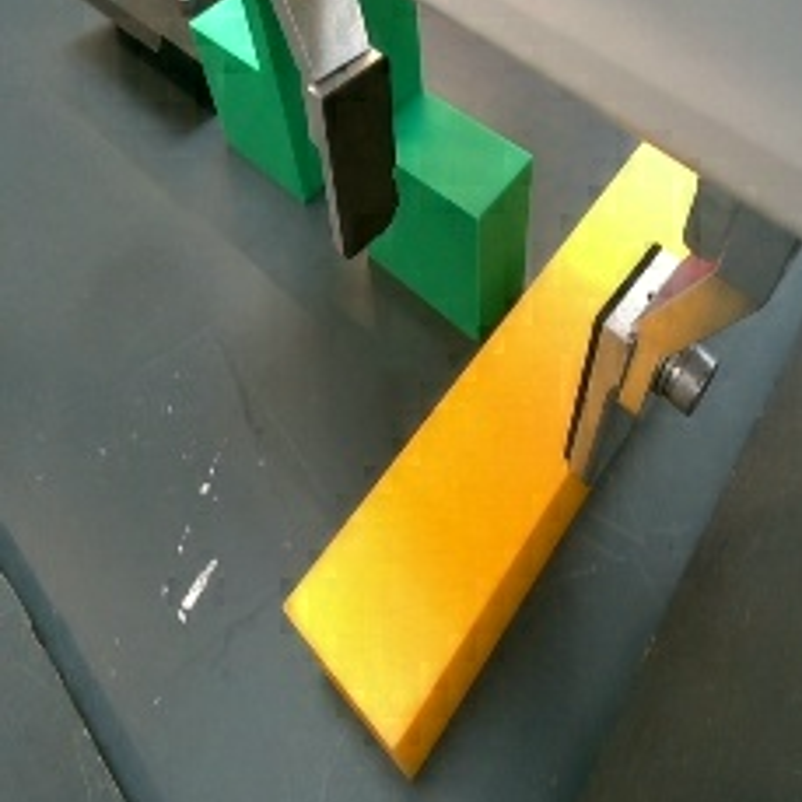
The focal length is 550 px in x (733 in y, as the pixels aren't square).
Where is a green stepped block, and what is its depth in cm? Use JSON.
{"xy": [457, 239], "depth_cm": 18.4}
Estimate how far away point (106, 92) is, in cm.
30.0
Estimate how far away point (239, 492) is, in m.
0.188
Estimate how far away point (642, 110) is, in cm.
6.5
